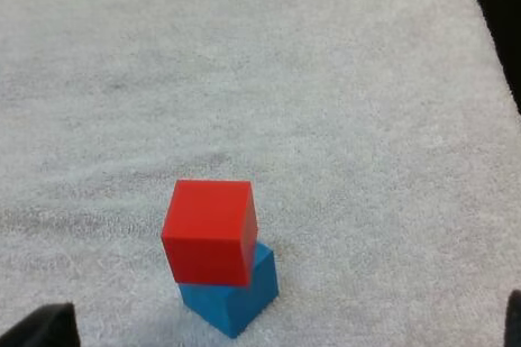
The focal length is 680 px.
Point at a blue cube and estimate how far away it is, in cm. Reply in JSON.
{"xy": [227, 308], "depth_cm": 35.8}
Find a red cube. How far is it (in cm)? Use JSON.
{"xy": [209, 226], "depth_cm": 33.0}
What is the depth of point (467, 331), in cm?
36.7
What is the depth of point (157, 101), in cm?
52.7
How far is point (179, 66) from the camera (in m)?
0.556
